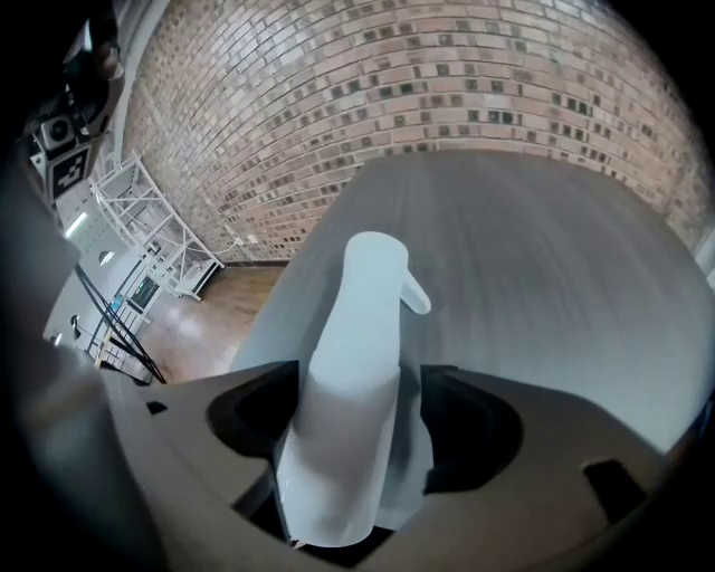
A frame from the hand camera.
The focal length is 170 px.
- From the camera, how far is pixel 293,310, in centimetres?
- 17.9 centimetres
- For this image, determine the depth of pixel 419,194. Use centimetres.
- 27.8 centimetres
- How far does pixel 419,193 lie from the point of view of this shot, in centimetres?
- 28.1 centimetres
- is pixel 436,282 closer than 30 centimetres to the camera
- yes
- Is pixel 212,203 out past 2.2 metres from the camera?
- no
